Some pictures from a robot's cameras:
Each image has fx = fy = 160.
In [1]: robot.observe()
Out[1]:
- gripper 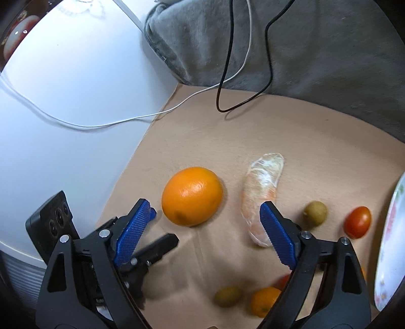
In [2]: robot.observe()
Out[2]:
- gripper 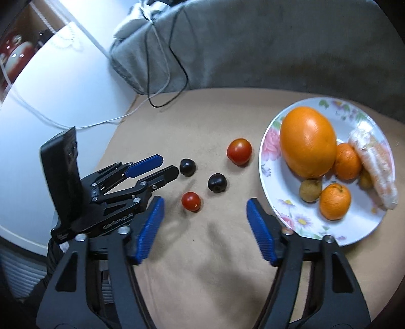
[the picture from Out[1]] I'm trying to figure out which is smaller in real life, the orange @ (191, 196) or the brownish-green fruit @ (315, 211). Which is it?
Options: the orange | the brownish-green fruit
the brownish-green fruit
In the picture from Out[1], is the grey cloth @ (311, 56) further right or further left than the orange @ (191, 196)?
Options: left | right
right
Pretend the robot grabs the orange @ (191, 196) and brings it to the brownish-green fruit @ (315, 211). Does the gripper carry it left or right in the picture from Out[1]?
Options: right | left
right
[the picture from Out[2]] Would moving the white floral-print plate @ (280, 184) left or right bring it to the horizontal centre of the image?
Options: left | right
left
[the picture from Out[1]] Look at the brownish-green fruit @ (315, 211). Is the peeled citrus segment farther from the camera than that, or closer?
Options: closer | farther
farther
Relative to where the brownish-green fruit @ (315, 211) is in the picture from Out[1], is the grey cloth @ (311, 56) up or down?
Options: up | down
up
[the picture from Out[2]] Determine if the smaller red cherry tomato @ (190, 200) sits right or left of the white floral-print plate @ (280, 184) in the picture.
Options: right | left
left
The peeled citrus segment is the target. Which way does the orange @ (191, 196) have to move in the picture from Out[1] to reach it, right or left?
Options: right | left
right
